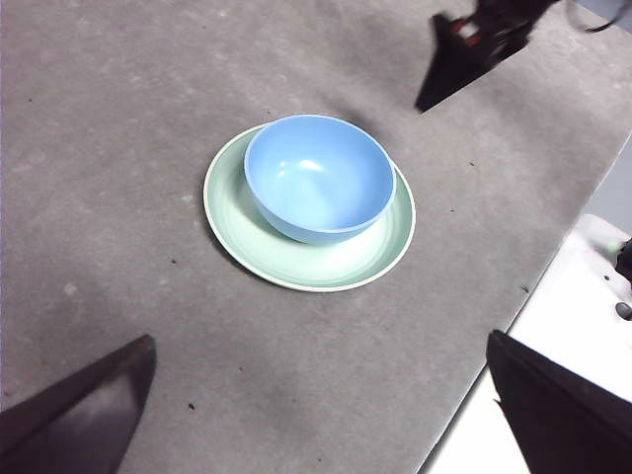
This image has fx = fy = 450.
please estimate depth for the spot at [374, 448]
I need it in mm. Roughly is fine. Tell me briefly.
Roughly 334 mm from the viewpoint.
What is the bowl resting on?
A pale green plate.
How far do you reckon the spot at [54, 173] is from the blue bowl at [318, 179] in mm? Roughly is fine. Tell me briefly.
Roughly 244 mm.
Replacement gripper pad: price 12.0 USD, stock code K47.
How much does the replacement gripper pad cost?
The replacement gripper pad costs 12.0 USD.
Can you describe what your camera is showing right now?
A blue bowl sits on a pale green plate on a grey-brown surface, with dark gripper fingers at the lower corners and a blurry dark object at the top right.
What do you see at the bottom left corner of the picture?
It is a dark, blurry gripper finger.
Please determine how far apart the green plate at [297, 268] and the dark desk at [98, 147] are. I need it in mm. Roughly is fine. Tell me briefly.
Roughly 229 mm.
